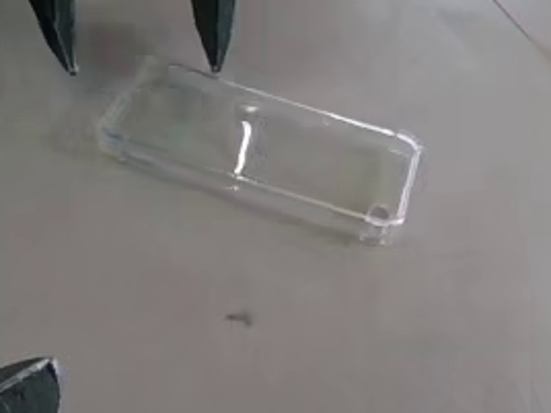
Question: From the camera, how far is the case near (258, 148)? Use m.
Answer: 0.326 m

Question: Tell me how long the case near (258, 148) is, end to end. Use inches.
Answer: 4.9 in

